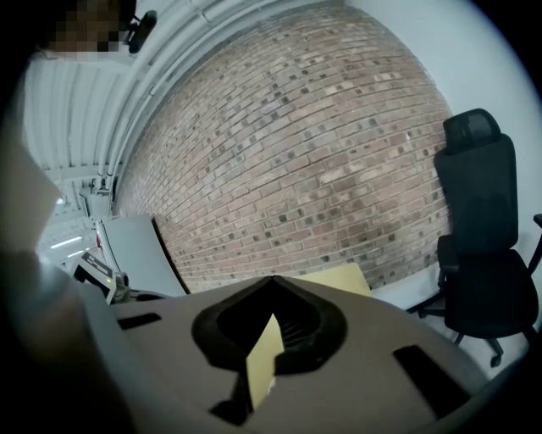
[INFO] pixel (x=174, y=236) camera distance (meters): 1.054
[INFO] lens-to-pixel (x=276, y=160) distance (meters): 0.641
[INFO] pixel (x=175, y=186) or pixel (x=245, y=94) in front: pixel (x=245, y=94)
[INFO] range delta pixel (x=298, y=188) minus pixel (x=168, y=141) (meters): -0.222
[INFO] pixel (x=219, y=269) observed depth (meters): 0.935
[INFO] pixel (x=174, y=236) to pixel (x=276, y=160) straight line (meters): 1.177
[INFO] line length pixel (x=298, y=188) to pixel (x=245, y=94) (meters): 0.665
